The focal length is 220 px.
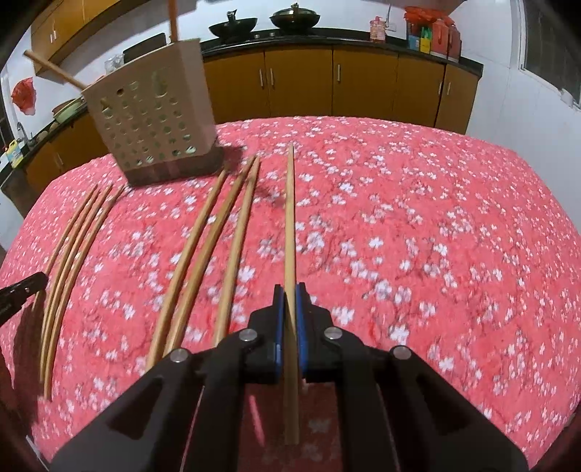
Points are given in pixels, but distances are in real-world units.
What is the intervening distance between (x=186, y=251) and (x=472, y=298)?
0.210 m

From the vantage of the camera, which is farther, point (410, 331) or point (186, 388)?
point (410, 331)

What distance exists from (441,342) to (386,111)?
58.84 inches

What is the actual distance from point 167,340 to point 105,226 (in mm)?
164

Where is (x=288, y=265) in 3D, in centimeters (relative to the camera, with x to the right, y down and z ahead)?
(-0.1, 1.8, 13.9)

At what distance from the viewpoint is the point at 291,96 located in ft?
3.636

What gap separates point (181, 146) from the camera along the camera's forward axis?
0.193 m

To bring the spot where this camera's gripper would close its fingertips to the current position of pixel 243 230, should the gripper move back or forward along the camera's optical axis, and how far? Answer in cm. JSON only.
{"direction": "forward", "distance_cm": 3.4}

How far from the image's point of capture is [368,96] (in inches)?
43.77

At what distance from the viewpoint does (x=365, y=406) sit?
1.71 inches

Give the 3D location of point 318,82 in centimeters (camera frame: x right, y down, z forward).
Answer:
(16.3, -88.0, 105.0)

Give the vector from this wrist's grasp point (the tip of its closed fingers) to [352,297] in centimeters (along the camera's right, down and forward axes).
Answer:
(3.6, 0.0, -0.3)

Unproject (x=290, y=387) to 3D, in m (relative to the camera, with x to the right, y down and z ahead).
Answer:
(0.000, 0.076, 0.094)

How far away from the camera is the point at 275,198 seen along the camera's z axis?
0.614 ft

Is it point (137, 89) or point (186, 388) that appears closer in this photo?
point (186, 388)

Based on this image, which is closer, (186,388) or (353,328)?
(186,388)

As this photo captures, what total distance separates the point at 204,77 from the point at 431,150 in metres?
0.293

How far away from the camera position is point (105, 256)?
0.155 metres

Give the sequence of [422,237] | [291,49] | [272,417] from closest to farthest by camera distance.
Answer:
[272,417] < [422,237] < [291,49]

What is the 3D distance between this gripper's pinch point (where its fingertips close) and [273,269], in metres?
0.023

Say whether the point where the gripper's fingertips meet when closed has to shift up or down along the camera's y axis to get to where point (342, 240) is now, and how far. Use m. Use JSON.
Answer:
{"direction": "up", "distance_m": 0.034}

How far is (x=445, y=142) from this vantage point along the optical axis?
0.269m

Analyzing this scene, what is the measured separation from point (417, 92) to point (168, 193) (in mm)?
1563

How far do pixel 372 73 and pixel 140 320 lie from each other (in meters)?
1.462

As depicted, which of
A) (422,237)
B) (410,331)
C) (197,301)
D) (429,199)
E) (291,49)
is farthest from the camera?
(291,49)

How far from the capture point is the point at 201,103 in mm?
176

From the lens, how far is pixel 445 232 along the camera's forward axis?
0.152 meters
